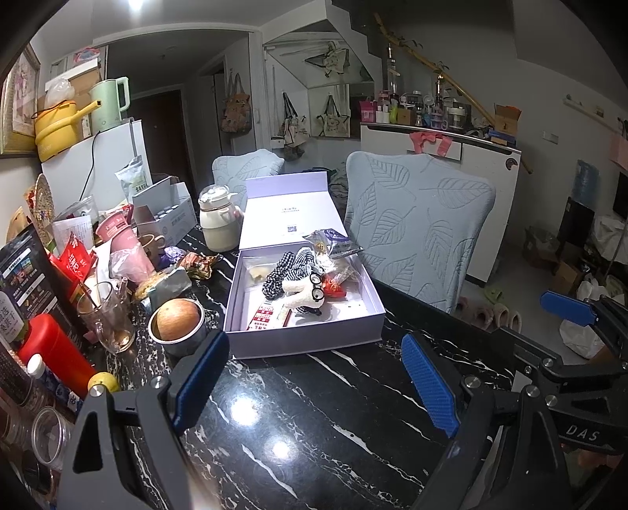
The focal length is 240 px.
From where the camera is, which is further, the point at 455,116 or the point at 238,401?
the point at 455,116

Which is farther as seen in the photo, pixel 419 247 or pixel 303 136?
pixel 303 136

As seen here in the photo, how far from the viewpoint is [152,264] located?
1.723ft

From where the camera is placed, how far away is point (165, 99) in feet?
8.17

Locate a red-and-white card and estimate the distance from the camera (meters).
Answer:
[264, 318], 0.376 meters

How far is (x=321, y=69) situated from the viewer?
75.11 inches

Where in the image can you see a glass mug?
[103, 314]

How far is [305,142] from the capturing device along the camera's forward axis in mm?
2170

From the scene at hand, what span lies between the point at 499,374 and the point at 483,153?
4.569 feet

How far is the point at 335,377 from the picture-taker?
29.7cm

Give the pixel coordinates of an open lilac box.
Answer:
(302, 337)

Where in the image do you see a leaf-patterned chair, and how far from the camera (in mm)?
(420, 232), 603 mm

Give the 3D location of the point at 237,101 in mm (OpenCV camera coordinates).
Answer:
(-721, -1568, 1826)

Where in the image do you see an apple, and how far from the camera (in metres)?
[176,320], 0.295 metres

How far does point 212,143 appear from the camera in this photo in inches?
112.84

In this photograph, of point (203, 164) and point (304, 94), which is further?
point (203, 164)

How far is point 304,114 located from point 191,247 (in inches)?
80.31

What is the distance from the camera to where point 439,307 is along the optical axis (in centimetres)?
58.5

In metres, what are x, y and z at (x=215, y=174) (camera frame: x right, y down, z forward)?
(-0.398, -0.370, 0.878)

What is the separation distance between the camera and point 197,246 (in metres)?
0.63

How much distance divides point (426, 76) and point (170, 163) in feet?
11.75

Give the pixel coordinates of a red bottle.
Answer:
(50,349)

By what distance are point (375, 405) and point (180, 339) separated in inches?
10.75
